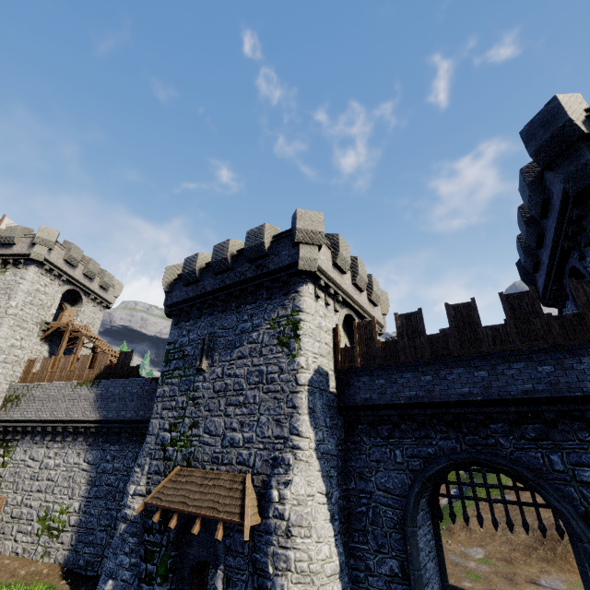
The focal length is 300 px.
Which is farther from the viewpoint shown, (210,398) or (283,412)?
(210,398)

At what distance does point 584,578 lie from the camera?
1048 centimetres

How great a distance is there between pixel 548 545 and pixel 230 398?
25322 millimetres

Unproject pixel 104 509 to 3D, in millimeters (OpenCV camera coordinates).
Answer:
(-10940, 12318, 16953)

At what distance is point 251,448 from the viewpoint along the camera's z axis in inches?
461

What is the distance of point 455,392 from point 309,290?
7063mm

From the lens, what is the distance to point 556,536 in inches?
827

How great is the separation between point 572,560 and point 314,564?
2196cm

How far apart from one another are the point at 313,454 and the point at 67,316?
30489mm

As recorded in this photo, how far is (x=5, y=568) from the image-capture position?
52.7 ft

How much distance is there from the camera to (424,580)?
10734mm

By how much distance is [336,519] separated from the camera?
33.3 ft

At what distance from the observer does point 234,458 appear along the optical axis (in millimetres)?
11953

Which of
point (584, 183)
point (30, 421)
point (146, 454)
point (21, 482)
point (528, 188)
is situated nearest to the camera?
point (584, 183)

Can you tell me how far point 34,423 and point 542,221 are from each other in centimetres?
3255

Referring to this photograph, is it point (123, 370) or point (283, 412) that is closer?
point (283, 412)

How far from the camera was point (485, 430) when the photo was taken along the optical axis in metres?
10.4

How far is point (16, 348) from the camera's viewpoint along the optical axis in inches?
933

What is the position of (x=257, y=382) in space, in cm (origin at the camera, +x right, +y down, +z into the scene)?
(-162, 378, 1280)

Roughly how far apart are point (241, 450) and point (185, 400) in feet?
15.0

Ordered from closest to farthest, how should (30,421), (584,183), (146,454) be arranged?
(584,183) < (146,454) < (30,421)

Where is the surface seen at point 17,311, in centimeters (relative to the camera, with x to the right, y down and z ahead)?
(-2242, 131, 2388)

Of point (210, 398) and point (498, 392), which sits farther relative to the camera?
point (210, 398)
